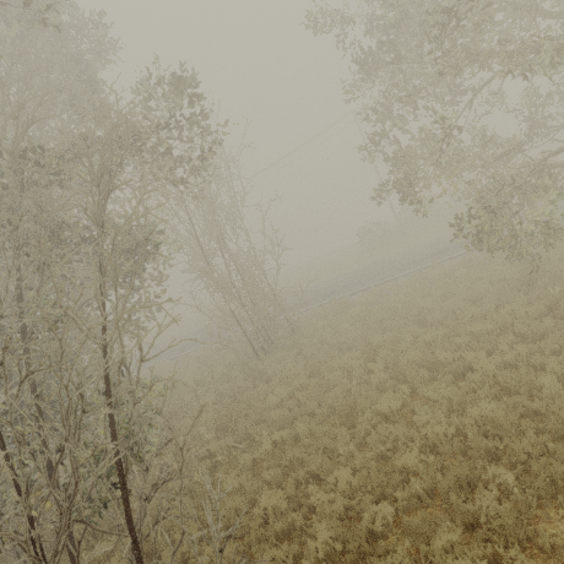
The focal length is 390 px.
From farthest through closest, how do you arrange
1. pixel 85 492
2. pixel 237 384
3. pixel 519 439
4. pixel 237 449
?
1. pixel 237 384
2. pixel 237 449
3. pixel 85 492
4. pixel 519 439

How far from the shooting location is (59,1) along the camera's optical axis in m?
7.31

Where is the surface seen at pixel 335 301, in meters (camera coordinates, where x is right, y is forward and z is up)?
(2.78, 20.13, -0.95)

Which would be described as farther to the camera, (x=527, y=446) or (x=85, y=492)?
(x=85, y=492)

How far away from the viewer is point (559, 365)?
25.7ft

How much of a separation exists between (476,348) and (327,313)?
10681 mm

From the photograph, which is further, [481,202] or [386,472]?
[481,202]

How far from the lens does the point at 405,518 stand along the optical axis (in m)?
6.16

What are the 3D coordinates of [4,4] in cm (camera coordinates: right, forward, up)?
(-528, 746, 530)

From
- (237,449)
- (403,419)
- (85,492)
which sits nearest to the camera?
(85,492)

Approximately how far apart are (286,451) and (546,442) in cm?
547

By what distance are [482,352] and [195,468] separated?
737cm

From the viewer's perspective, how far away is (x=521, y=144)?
1522 centimetres

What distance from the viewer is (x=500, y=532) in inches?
193

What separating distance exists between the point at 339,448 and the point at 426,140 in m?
9.04

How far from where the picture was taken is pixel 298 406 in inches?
468

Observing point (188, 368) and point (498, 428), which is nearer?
point (498, 428)

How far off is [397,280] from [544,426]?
14061 millimetres

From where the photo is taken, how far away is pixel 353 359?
12175 mm

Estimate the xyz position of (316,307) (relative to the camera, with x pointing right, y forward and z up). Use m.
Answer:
(1.93, 21.16, -1.32)

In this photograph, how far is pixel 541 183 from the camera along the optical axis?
32.8ft

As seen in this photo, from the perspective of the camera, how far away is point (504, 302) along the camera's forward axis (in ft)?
38.2

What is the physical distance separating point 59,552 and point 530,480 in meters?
6.20
